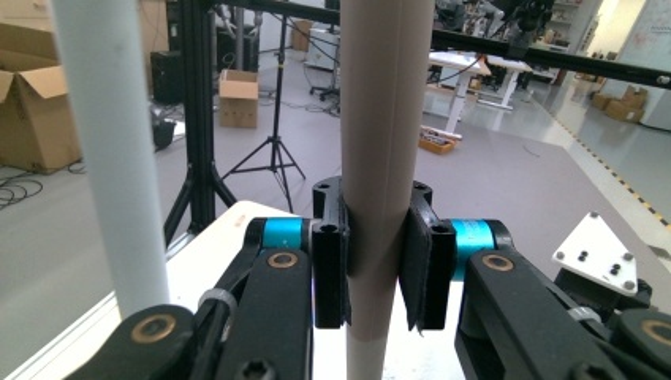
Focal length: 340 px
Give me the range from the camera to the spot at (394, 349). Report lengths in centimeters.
46.0 cm
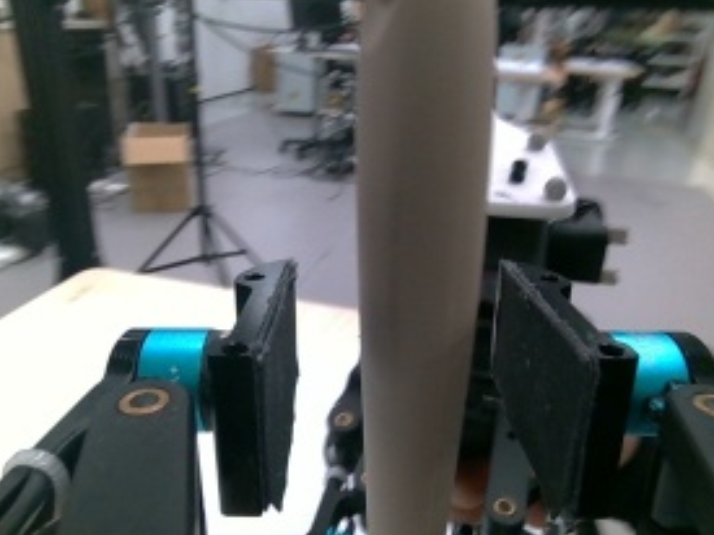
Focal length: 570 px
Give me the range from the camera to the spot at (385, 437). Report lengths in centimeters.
12.0 cm
